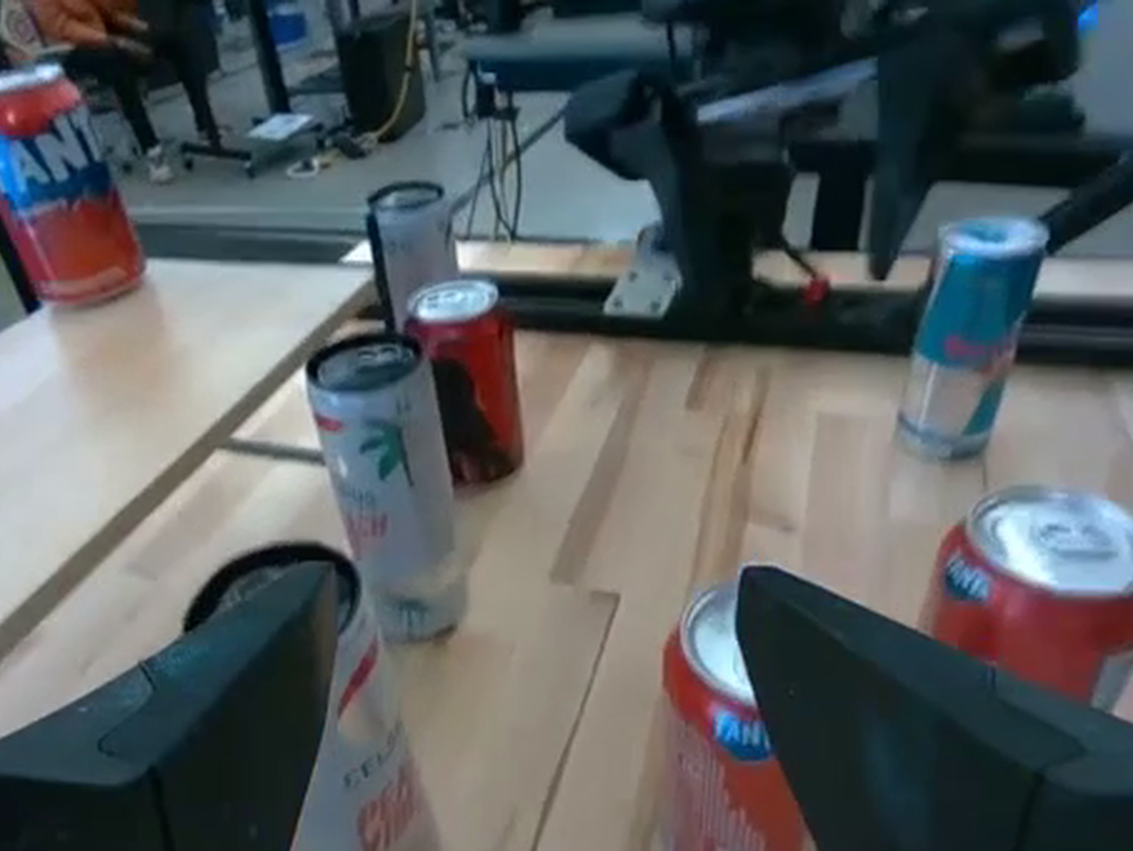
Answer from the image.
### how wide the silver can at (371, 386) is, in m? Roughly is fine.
0.05 m.

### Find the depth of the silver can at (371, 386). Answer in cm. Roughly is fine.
35 cm.

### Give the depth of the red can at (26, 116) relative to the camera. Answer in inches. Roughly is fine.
16 in.

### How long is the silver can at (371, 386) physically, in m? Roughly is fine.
0.16 m.

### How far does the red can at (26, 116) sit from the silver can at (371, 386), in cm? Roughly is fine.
25 cm.

